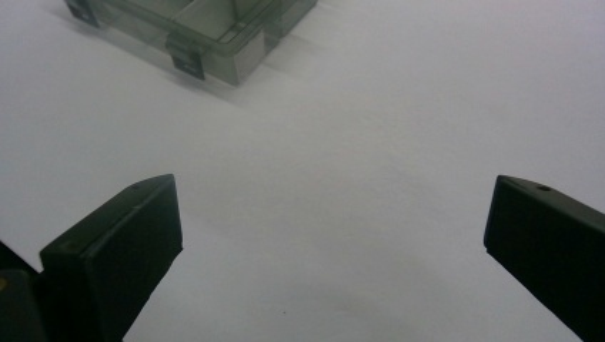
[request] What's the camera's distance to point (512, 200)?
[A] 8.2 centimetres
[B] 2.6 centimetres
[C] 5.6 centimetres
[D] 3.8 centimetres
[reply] [A] 8.2 centimetres
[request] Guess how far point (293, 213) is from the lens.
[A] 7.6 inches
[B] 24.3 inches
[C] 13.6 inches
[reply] [A] 7.6 inches
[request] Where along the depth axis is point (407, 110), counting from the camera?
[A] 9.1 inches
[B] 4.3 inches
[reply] [A] 9.1 inches
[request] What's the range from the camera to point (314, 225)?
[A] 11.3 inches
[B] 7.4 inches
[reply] [B] 7.4 inches
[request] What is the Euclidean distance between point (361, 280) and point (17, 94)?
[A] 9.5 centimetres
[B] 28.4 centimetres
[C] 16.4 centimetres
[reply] [B] 28.4 centimetres
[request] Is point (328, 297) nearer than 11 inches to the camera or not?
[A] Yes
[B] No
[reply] [A] Yes
